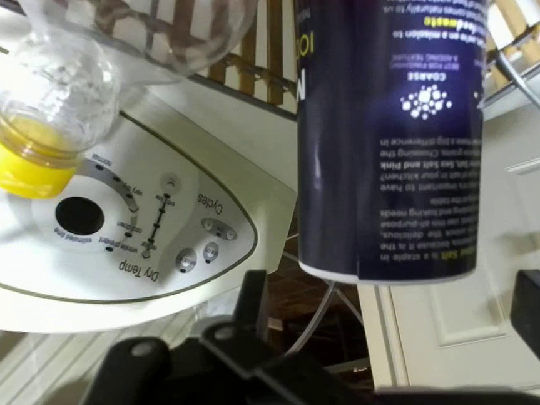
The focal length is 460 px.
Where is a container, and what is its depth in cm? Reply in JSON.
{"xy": [391, 54], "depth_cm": 17.1}
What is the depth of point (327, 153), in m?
0.188
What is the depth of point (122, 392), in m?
0.090
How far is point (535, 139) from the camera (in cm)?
148.0
